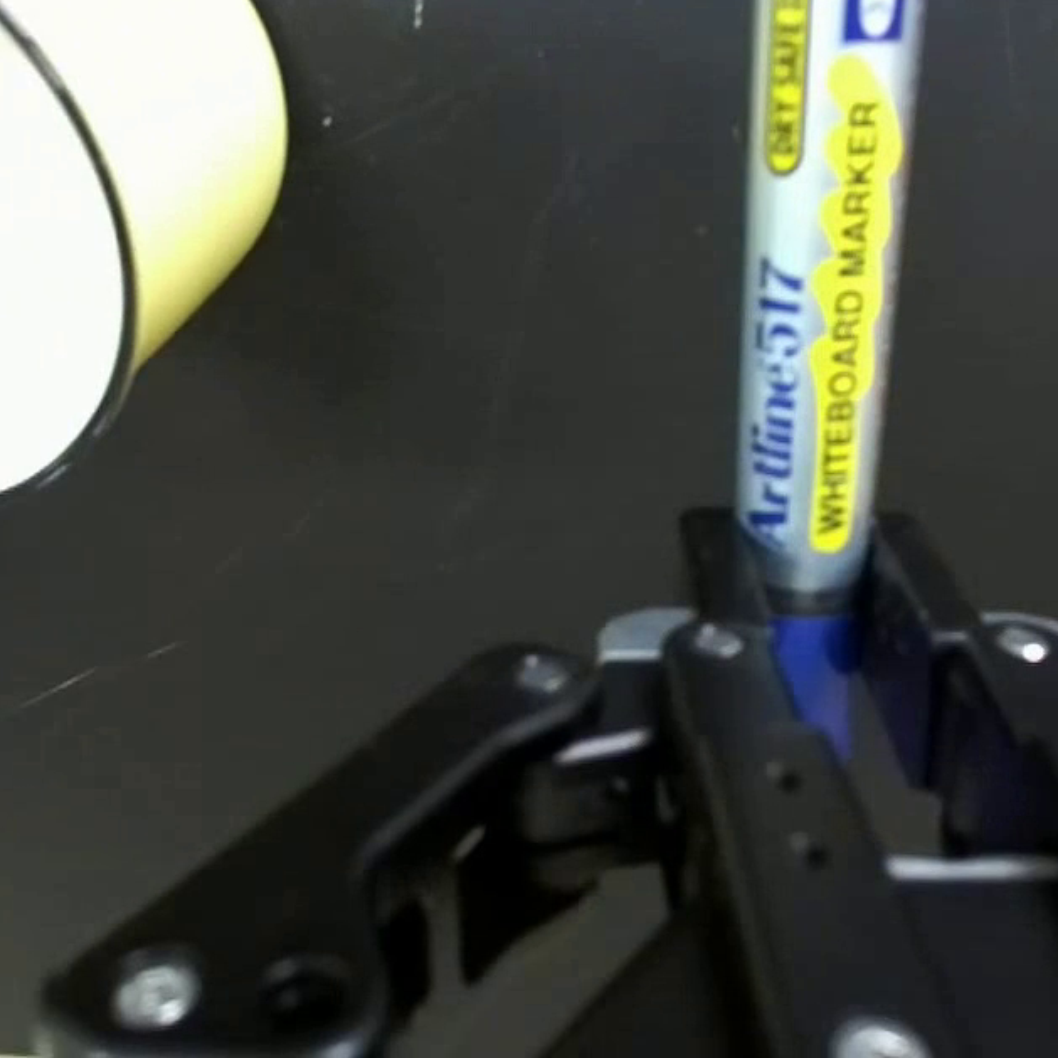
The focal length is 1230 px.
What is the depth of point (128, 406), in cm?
28.3
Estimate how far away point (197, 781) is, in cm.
34.1
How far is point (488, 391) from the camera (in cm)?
27.0
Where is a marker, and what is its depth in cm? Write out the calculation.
Location: (806, 508)
Edges: (746, 285), (892, 296)
Size in the image = √((892 − 746)² + (296 − 285)²) = 146 px
Physical size ≈ 1.7 cm
Depth = focal length × physical size ÷ size in the image = 1230 × 1.7 ÷ 146 = 14.3 cm
